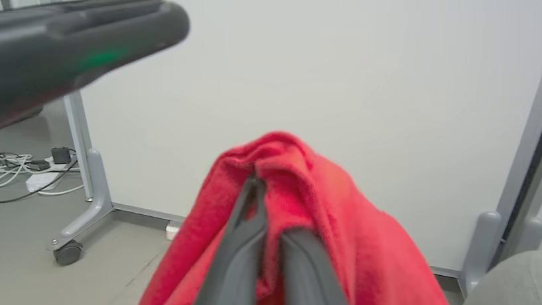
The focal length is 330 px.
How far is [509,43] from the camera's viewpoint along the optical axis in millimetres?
512

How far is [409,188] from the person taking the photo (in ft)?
2.149

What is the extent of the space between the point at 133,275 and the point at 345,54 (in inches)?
27.23

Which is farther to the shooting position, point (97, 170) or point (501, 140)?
point (97, 170)

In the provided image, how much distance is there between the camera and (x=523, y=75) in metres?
0.523

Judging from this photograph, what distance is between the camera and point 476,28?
1.702 ft

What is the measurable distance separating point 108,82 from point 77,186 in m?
0.580

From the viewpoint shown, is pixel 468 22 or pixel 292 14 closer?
pixel 468 22

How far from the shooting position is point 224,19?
63.6 centimetres

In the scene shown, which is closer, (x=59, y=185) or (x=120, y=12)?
(x=120, y=12)

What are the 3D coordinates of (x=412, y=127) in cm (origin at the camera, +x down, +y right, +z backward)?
(-4.6, 26.5, -60.7)

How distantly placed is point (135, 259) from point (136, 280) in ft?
0.246

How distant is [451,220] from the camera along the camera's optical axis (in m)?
0.654

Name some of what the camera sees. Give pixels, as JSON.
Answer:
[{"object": "red cloth", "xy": [329, 238]}]

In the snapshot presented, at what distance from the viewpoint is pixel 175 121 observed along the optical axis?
0.759 meters

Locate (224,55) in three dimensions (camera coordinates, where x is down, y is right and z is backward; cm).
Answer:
(-19.5, -9.4, -66.3)

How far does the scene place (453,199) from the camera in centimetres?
63.6

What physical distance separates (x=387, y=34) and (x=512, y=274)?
406 mm
